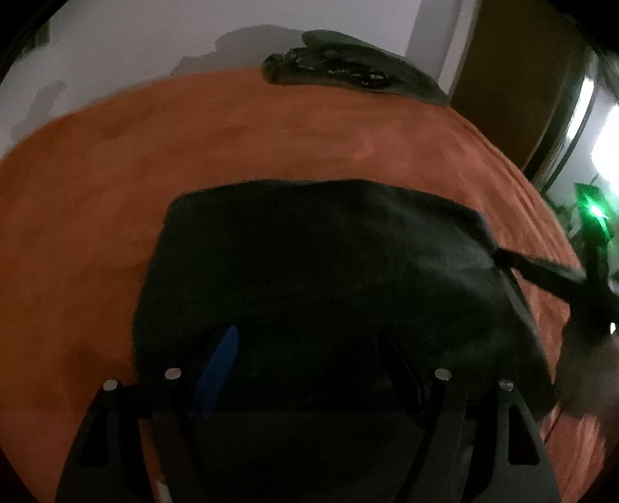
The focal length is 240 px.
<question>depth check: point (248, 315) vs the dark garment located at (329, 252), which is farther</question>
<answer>the dark garment located at (329, 252)</answer>
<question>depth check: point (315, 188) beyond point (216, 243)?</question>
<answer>yes</answer>
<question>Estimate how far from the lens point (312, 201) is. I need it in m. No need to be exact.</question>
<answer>0.19 m</answer>
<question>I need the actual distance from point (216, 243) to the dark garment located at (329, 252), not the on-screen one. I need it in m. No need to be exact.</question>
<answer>0.08 m</answer>
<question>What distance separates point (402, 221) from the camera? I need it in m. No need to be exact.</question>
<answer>0.19 m</answer>
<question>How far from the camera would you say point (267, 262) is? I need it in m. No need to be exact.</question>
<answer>0.16 m</answer>
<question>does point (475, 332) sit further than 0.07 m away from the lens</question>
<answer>yes</answer>
